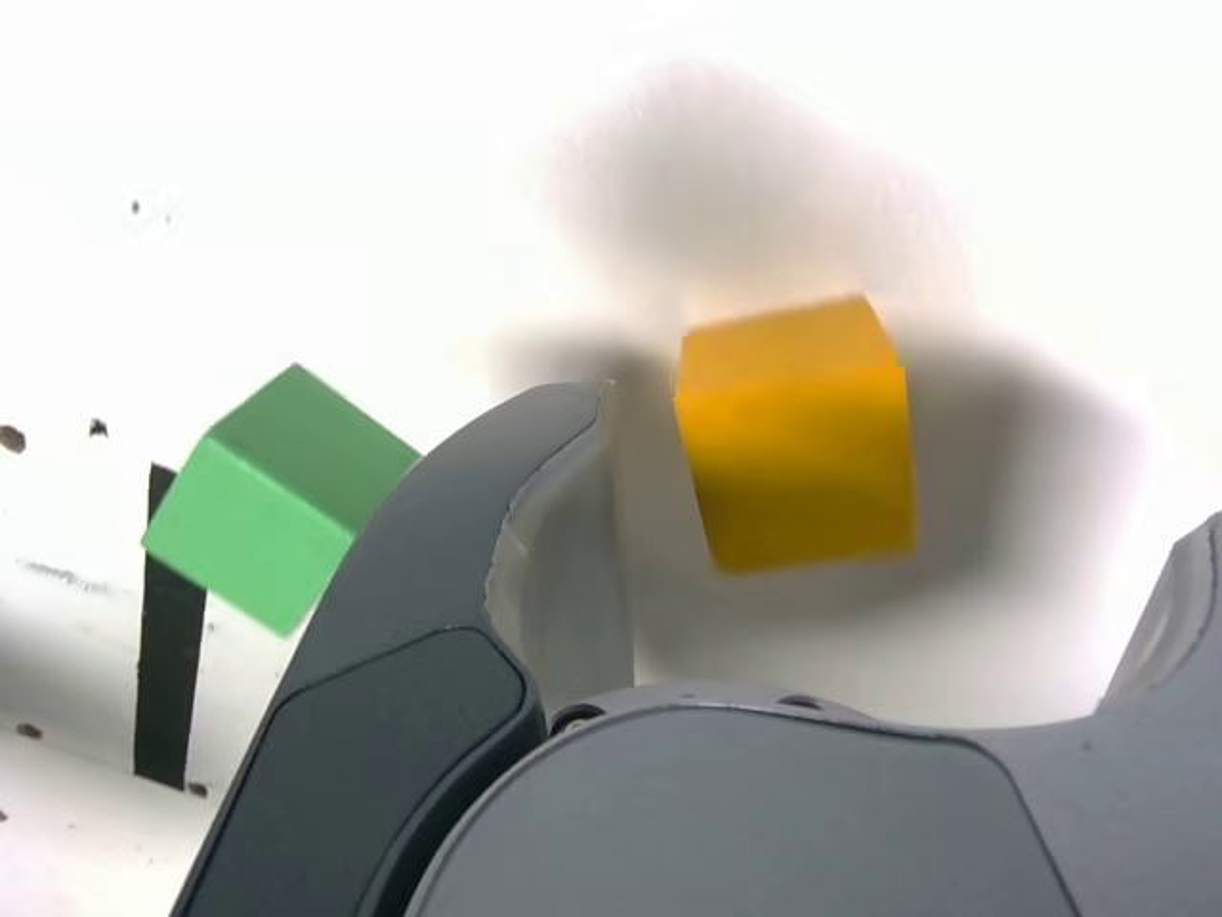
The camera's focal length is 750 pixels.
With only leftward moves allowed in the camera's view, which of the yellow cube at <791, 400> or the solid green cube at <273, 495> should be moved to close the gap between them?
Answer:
the yellow cube
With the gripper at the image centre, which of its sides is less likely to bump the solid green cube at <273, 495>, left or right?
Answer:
right
